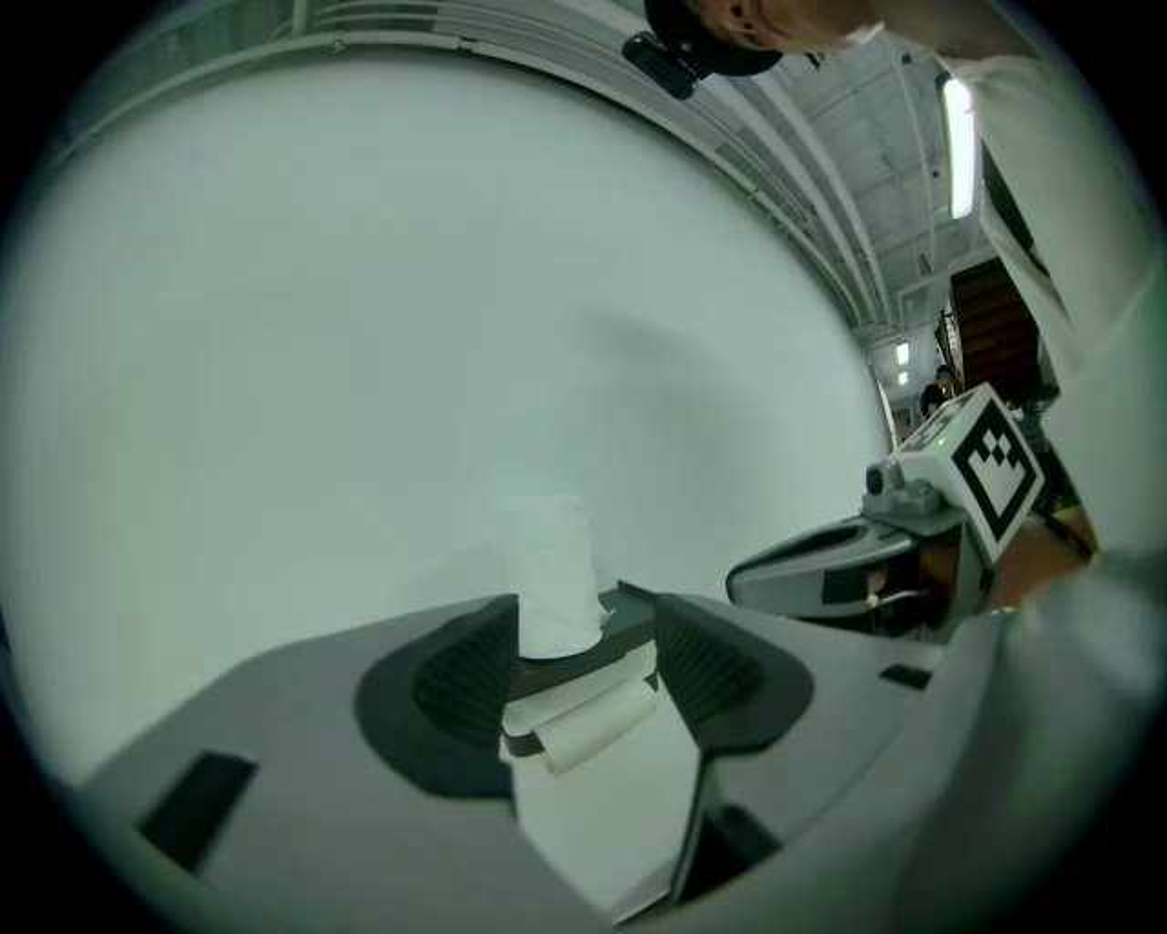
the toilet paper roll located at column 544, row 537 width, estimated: 6 cm
